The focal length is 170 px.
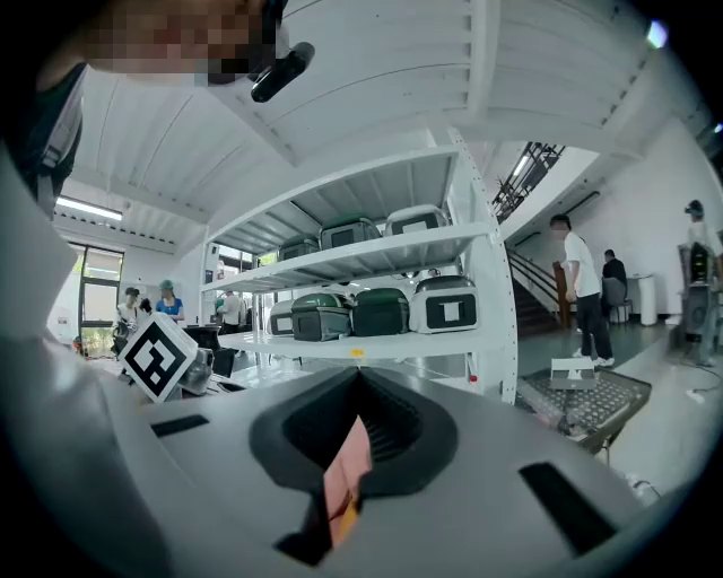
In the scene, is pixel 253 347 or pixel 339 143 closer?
pixel 253 347

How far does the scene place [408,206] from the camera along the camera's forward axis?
3.767 ft

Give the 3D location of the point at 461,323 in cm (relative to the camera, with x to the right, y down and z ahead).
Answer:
(44.0, 16.3, 68.9)

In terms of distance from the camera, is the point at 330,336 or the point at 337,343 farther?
the point at 330,336

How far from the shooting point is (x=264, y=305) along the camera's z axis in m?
5.53

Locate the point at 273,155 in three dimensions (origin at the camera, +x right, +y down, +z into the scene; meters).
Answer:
(-0.882, -1.317, 1.343)

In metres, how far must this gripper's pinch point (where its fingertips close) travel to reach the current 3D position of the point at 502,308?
0.65

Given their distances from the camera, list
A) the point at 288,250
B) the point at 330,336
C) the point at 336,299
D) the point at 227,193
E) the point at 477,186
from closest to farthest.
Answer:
the point at 477,186
the point at 330,336
the point at 336,299
the point at 288,250
the point at 227,193

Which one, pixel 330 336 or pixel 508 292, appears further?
pixel 330 336

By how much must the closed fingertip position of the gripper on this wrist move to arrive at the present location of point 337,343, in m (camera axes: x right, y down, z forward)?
(-0.105, 0.200, 0.625)

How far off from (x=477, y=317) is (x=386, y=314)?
427mm

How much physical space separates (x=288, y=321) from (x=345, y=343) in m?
0.53

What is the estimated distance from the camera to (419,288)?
782 millimetres

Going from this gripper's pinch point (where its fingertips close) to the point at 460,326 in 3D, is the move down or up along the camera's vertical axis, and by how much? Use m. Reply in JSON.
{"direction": "down", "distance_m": 0.124}

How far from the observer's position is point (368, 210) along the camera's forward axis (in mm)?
1188

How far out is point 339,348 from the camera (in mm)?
677

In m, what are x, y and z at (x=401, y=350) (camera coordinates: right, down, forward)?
(0.145, 0.235, 0.601)

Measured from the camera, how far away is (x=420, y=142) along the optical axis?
128.4cm

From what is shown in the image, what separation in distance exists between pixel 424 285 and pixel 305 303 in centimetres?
61.7

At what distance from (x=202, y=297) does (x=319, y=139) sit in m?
1.88

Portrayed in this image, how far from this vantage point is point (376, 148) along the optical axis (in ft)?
4.44

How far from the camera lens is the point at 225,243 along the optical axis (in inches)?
51.50

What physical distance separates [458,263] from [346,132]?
1.65 metres

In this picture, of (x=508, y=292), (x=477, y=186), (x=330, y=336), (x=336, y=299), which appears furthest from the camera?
(x=336, y=299)

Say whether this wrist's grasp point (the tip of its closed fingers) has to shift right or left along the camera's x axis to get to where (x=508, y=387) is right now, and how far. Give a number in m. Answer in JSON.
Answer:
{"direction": "right", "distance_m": 0.549}

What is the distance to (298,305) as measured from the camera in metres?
0.92

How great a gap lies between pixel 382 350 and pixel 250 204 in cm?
244.2
